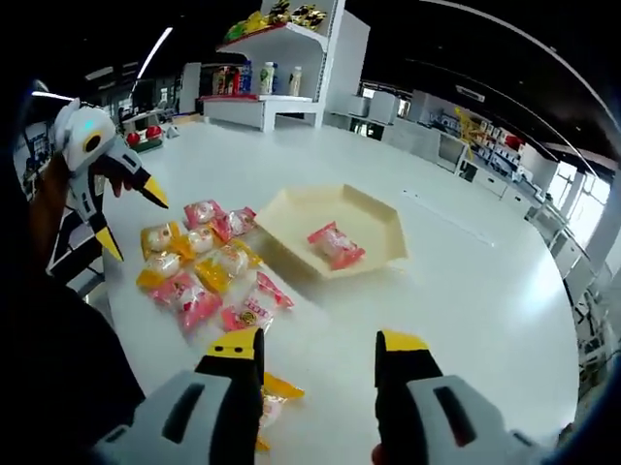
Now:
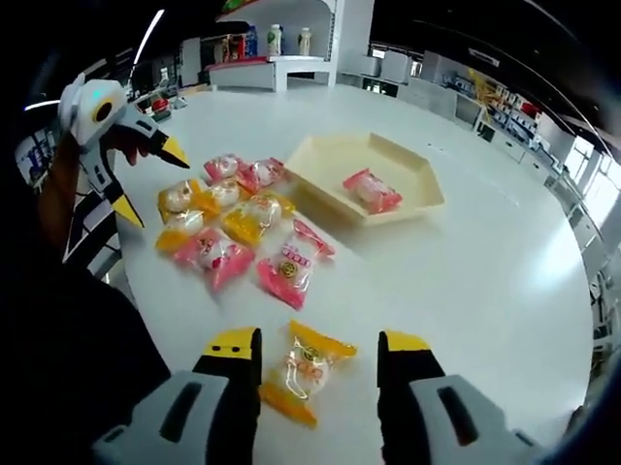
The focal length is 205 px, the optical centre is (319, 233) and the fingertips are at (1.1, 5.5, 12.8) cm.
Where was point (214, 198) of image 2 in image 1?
[190, 244]
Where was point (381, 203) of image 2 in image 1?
[343, 259]
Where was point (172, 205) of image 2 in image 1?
[152, 245]
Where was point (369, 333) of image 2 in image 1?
[316, 380]
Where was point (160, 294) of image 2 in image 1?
[138, 326]
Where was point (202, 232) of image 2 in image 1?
[177, 275]
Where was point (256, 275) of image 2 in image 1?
[221, 321]
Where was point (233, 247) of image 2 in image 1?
[202, 294]
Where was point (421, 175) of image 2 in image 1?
[389, 227]
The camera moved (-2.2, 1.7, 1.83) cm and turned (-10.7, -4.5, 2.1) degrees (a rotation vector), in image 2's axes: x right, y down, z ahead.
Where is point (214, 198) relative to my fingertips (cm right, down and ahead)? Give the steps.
Match in image 1: (190, 244)
Lens distortion: too large to triangulate
Estimated depth ≈ 19.6 cm
Right of the camera ≈ -11.2 cm
Down from the camera ≈ -3.8 cm
From the fingertips = (right, down, depth) - fingertips = (-11.2, -3.8, 19.6) - (1.1, 5.5, 12.8) = (-12.3, -9.3, 6.8) cm
Between the fingers? no
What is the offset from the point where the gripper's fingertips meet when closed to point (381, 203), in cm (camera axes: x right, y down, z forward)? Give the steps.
Match in image 1: (343, 259)
Lens distortion: too large to triangulate
Estimated depth ≈ 21.3 cm
Right of the camera ≈ 6.7 cm
Down from the camera ≈ -3.2 cm
From the fingertips = (right, down, depth) - fingertips = (6.7, -3.2, 21.3) - (1.1, 5.5, 12.8) = (5.6, -8.7, 8.5) cm
Between the fingers? no
